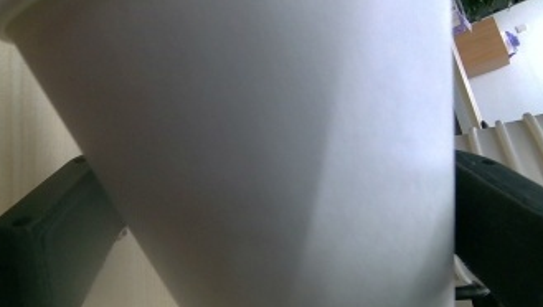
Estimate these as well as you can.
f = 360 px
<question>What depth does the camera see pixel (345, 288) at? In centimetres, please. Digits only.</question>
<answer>6.5</answer>
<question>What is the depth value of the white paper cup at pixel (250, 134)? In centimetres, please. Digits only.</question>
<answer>5.2</answer>
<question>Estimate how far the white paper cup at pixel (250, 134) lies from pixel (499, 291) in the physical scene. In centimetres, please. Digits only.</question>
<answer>6.3</answer>
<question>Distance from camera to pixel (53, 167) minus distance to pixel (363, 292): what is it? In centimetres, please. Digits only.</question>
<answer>8.6</answer>
